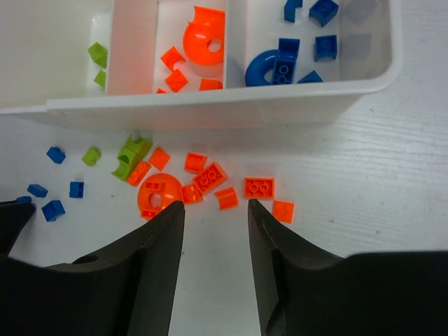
Toward which side of the picture must the small lime green lego located at (92, 155) be pushed to come into line with the gripper?
a. left b. right
b
Moving the small orange lego located at (159, 159) toward the blue lego located at (325, 45): is that a move to the left or to the right in this view?
a. left b. right
b
Determine whether a 0.04 metres forward translation of the gripper moves the fingertips beyond the point level with the small orange lego located at (159, 159).
a. Yes b. No
b
